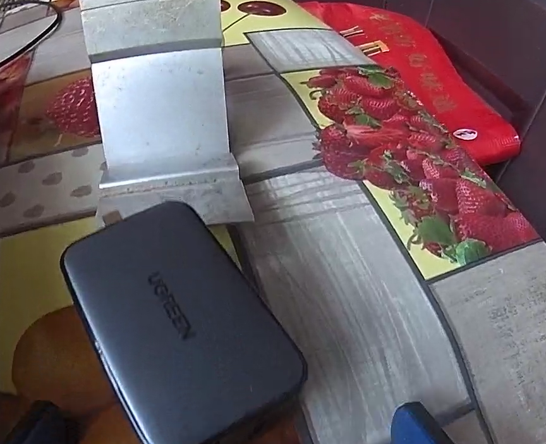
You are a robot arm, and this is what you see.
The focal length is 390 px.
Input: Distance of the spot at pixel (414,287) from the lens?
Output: 13.2 centimeters.
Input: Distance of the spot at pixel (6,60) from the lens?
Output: 23.2 centimeters.
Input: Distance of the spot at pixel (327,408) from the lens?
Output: 10.6 centimeters.
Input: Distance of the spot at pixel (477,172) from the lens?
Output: 17.4 centimeters.
